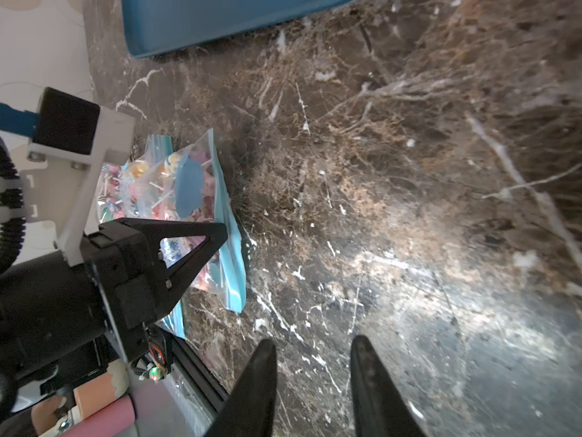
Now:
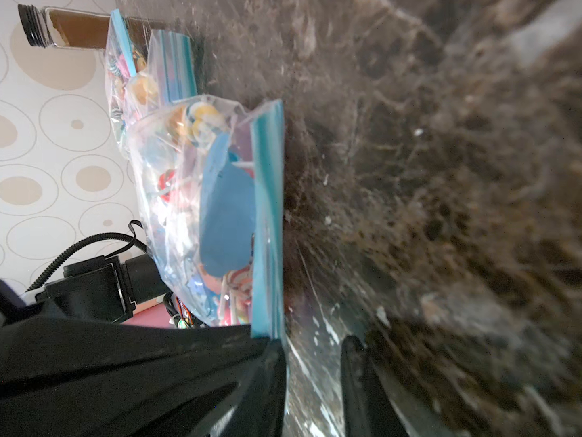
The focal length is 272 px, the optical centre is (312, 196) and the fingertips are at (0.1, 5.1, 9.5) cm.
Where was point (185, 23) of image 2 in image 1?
[168, 130]
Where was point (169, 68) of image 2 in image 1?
[157, 151]
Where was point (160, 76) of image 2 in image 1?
[154, 157]
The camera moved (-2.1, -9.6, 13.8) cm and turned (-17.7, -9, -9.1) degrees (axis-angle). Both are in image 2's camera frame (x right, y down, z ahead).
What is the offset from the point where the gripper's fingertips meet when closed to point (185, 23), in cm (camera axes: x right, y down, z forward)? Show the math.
In image 1: (168, 130)
Lens distortion: small
Corrected for the turn = (168, 130) rotated by (17.7, 9, 9.1) degrees = (222, 18)
Parallax in x = 222 - 185 = 37 px
Pixels from centre = 222 - 312 = -90 px
Depth = (focal length * move right - pixels from centre * move ahead) / parallax = (272 * (-2.1) - (-90) * 13.8) / 37 = (-571.2 - (-1242)) / 37 = 670.8 / 37 = 18.1 cm
Right of the camera ~ -8.5 cm
Down from the camera ~ -10.8 cm
From the fingertips = (right, down, depth) - fingertips = (-8.5, -10.8, 18.1) - (0.1, 5.1, 9.5) = (-8.6, -15.9, 8.6) cm
If I closed now, would that point be between the fingertips? no
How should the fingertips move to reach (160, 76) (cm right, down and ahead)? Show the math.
In image 1: (154, 157)
Lens distortion: small
Corrected for the turn = (154, 157) rotated by (17.7, 9, 9.1) degrees = (208, 48)
Parallax in x = 208 - 160 = 48 px
Pixels from centre = 208 - 312 = -104 px
Depth = (focal length * move right - pixels from centre * move ahead) / parallax = (272 * (-2.1) - (-104) * 13.8) / 48 = (-571.2 - (-1435.2)) / 48 = 864 / 48 = 18.0 cm
Right of the camera ~ -10.0 cm
Down from the camera ~ -7.5 cm
From the fingertips = (right, down, depth) - fingertips = (-10.0, -7.5, 18.0) - (0.1, 5.1, 9.5) = (-10.1, -12.6, 8.5) cm
If I closed now, would that point be between the fingertips? no
